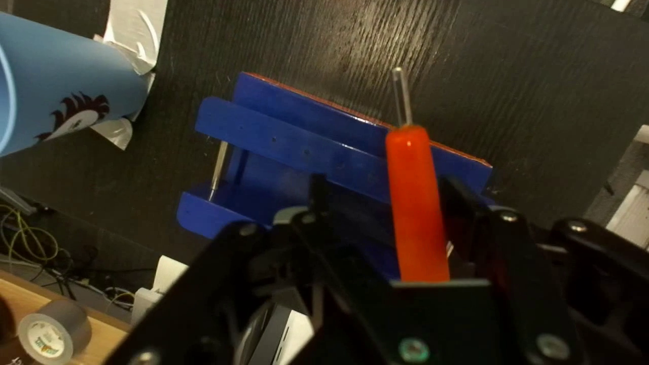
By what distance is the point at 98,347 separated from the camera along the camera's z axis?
2.620 ft

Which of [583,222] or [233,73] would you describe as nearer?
[583,222]

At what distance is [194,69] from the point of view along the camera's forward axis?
30.5 cm

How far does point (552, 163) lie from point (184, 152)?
293 mm

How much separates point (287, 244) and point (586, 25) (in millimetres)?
253

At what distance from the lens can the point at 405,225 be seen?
0.155 metres

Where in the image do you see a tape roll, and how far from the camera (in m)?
(47, 334), 0.725 m

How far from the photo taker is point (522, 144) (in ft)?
0.874

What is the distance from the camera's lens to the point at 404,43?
265mm

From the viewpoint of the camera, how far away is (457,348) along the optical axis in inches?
2.96

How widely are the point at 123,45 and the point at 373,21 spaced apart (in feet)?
0.670

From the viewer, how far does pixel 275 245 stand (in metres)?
0.116

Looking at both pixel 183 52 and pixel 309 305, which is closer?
pixel 309 305

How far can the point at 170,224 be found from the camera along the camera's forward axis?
34.6 centimetres

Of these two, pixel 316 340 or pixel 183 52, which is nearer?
pixel 316 340

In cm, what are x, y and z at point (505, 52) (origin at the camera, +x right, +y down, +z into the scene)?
(12.3, -9.0, 25.5)

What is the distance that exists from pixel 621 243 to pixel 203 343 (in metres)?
0.119

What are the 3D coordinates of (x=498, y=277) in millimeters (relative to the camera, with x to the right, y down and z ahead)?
(42, 23, 91)
